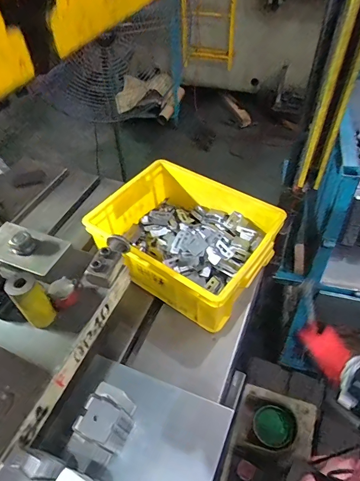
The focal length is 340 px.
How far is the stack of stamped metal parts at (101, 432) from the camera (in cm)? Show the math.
Opposite edges: (124, 391), (79, 470)
True span: about 13.4 cm
Span in pixels = sqrt((124 - 79)^2 + (470 - 391)^2) = 91 px
Distance = focal length * true span / span in pixels = 340 * 13.4 / 91 = 50.1 cm
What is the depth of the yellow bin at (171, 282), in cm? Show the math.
Opposite edges: (84, 216), (231, 313)
True span: about 37.8 cm
Span in pixels = sqrt((231 - 84)^2 + (313 - 216)^2) = 176 px
Distance = focal length * true span / span in pixels = 340 * 37.8 / 176 = 73.0 cm
